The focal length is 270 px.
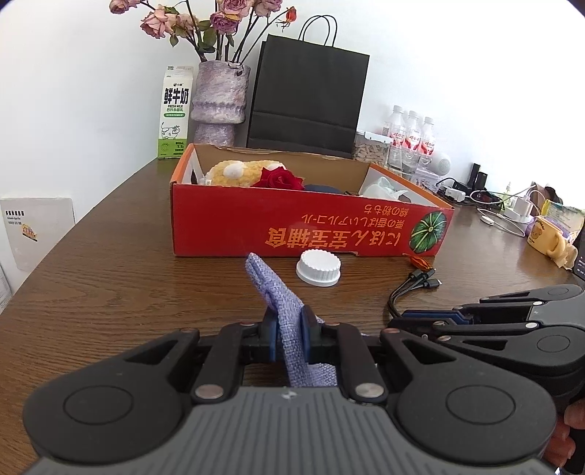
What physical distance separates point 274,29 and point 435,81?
524 mm

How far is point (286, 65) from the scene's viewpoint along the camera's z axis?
0.53 meters

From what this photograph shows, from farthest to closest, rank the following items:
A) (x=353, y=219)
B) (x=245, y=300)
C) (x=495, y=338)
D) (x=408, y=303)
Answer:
(x=353, y=219)
(x=408, y=303)
(x=245, y=300)
(x=495, y=338)

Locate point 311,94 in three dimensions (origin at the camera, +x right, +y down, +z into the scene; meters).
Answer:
(0.049, -0.351, 0.568)

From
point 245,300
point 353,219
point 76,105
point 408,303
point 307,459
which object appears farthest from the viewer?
point 76,105

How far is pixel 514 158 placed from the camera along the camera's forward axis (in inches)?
33.08

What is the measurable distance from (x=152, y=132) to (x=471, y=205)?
0.97m

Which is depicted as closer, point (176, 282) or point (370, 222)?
point (176, 282)

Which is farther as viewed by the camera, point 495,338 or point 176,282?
point 176,282

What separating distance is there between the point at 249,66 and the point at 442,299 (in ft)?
2.02

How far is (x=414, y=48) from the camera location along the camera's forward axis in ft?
2.01

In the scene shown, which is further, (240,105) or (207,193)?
(240,105)

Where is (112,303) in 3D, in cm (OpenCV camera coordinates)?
(-13.5, 4.5, 17.2)

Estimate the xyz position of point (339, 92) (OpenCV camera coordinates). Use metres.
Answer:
(0.117, -0.360, 0.569)

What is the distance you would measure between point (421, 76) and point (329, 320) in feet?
2.73

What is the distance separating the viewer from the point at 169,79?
503mm

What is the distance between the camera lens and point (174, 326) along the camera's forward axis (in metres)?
0.17

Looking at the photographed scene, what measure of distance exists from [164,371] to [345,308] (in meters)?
0.17

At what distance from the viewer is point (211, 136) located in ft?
1.91

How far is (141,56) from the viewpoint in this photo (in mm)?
526

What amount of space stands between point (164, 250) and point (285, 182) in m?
0.14

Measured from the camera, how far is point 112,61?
0.51 meters

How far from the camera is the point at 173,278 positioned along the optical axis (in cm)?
21.6
